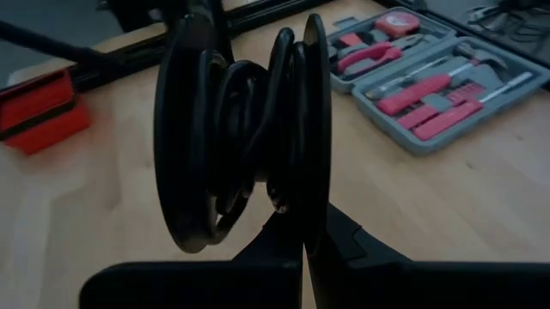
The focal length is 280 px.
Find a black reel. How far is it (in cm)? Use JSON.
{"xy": [243, 129], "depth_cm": 8.8}
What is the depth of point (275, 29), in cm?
53.3
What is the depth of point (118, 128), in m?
0.413
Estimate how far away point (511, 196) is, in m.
0.263
